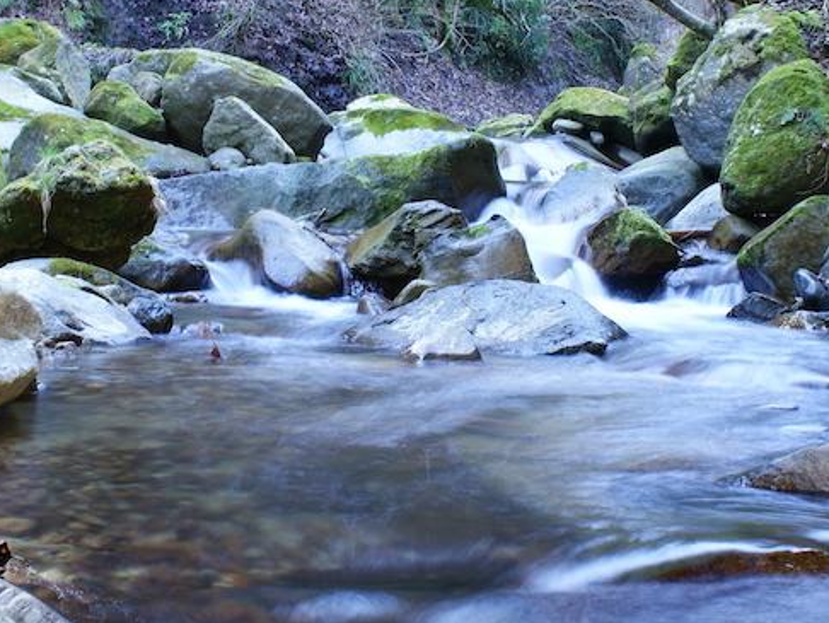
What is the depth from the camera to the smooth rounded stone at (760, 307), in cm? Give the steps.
Edges: (726, 316), (787, 307)
True size across the view ≈ 39.5 cm
Size in pixels = √((787 − 726)² + (316 − 307)²) = 62 px
Focal length ≈ 970 px
Depth = focal length × true size / size in pixels = 970 × 39.5 / 62 = 618.0 cm
